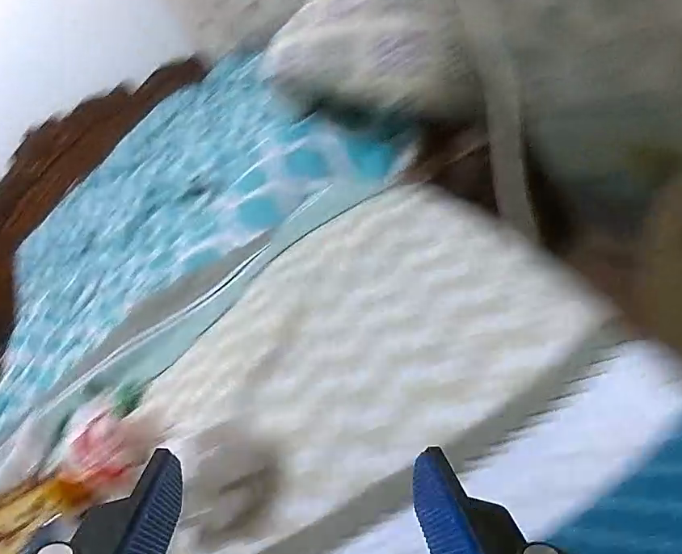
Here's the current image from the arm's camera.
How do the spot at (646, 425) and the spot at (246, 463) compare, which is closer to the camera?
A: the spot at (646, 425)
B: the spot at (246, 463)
A
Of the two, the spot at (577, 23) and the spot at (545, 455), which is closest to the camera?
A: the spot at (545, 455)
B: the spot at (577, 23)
A
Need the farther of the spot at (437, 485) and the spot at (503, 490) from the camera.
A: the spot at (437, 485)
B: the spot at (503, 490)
B
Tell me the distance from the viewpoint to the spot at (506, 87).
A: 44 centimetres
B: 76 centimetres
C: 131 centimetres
A
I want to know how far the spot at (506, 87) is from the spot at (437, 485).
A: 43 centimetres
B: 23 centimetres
A
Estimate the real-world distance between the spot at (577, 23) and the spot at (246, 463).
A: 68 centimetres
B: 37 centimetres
B
